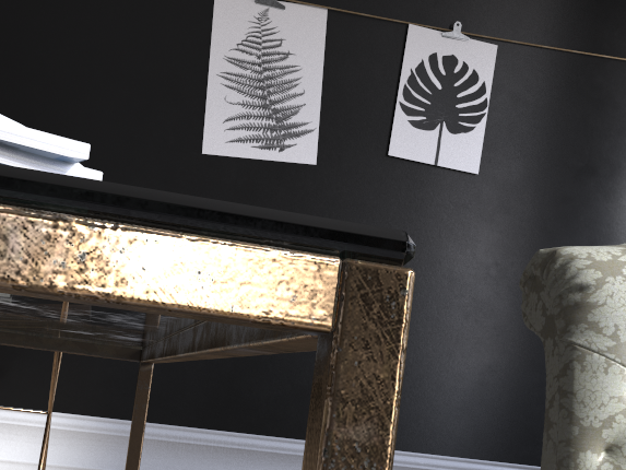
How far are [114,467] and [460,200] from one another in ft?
5.84

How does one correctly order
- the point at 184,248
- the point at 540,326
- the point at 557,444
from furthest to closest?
the point at 540,326
the point at 557,444
the point at 184,248

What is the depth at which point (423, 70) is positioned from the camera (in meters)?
4.12

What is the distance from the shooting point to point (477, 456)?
397 cm

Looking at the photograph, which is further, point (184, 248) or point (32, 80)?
point (32, 80)

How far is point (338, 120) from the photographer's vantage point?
403cm

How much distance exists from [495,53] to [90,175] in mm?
3784

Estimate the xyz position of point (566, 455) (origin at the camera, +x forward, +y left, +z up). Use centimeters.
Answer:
(207, -55, -48)

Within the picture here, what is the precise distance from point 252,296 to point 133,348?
4.68 ft

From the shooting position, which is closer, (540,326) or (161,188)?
(540,326)

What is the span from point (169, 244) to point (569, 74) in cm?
423

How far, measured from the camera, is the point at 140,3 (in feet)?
12.9

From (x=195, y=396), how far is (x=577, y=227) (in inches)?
70.6

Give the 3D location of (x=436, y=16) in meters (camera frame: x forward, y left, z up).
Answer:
(4.18, -0.52, 0.92)

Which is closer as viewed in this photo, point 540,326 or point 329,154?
point 540,326

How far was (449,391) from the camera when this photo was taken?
13.1 feet

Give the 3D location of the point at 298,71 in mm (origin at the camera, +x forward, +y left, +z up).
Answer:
(4019, 57, 662)

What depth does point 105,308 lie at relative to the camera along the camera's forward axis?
0.70 meters

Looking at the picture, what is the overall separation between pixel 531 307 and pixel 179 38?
2123 millimetres

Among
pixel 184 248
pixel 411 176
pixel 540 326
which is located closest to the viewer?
pixel 184 248

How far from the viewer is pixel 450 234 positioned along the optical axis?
4.07 meters

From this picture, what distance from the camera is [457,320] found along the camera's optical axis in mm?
4029

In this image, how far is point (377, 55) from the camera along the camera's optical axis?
4.11 meters
